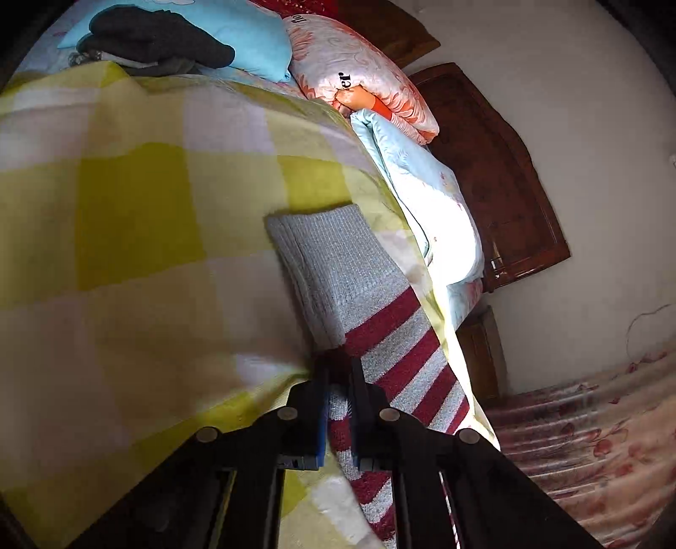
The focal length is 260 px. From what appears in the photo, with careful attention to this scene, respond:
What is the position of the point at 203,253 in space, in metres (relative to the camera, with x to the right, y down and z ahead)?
(-0.050, -0.015, 0.090)

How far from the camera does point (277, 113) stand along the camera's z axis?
0.14 meters

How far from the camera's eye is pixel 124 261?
0.214ft

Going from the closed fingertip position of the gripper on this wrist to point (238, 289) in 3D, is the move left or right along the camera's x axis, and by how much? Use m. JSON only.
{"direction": "left", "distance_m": 0.037}

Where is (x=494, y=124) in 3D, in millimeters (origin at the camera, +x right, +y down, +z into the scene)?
(902, -957, 1054)

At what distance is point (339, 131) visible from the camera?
18.2cm

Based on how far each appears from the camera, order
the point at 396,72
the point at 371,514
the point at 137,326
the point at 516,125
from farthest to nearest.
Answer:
1. the point at 516,125
2. the point at 396,72
3. the point at 371,514
4. the point at 137,326

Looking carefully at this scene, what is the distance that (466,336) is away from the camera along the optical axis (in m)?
1.22

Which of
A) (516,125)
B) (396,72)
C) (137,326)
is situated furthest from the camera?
(516,125)

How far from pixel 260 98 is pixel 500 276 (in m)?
1.45

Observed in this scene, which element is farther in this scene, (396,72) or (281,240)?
(396,72)

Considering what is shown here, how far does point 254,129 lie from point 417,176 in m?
0.53

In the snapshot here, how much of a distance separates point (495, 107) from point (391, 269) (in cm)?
167.4

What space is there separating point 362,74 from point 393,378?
27.99 inches

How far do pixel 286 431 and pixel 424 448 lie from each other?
1.65 inches

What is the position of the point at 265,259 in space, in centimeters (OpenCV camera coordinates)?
(-3.0, -1.4, 10.9)

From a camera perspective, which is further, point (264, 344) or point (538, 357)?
point (538, 357)

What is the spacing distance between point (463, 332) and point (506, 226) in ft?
2.03

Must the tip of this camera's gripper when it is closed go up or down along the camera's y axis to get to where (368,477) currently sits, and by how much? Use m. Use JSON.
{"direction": "down", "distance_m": 0.049}

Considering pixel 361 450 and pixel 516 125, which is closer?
pixel 361 450

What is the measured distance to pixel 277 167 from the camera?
12.5 cm

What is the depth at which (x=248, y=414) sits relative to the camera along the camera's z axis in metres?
0.09

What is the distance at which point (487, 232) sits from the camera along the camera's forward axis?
121.6cm

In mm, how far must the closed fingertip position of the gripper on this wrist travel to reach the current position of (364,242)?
69

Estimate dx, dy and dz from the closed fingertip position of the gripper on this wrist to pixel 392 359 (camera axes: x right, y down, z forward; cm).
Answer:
(3.0, 0.1, 0.1)

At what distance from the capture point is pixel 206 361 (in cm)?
8.0

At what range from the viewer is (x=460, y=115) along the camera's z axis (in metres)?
1.15
